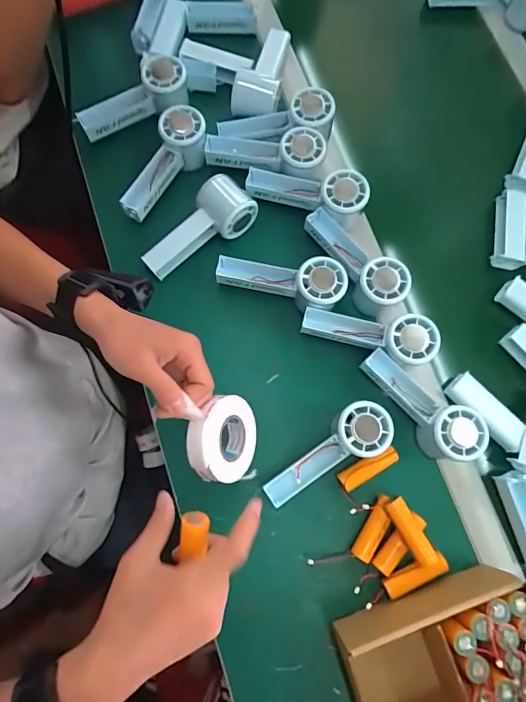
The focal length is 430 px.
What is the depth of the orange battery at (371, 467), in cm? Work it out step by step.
Opposite edges: (340, 484), (395, 449)
True span ≈ 7.2 cm
Span in the image = √((395 − 340)² + (484 − 449)²) = 65 px
Distance = focal length × true span ÷ span in the image = 430 × 7.2 ÷ 65 = 47.6 cm
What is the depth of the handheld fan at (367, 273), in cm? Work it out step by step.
Opposite edges: (322, 208), (388, 307)
True span ≈ 14.2 cm
Span in the image = √((388 − 322)² + (307 − 208)²) = 119 px
Distance = focal length × true span ÷ span in the image = 430 × 14.2 ÷ 119 = 51.3 cm
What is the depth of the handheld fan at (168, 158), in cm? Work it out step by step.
Opposite edges: (194, 107), (138, 223)
True span ≈ 16.2 cm
Span in the image = √((194 − 138)² + (223 − 107)²) = 129 px
Distance = focal length × true span ÷ span in the image = 430 × 16.2 ÷ 129 = 54.0 cm
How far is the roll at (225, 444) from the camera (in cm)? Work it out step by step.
Opposite edges: (222, 395), (223, 483)
True span ≈ 8.3 cm
Span in the image = √((223 − 222)² + (483 − 395)²) = 88 px
Distance = focal length × true span ÷ span in the image = 430 × 8.3 ÷ 88 = 40.6 cm
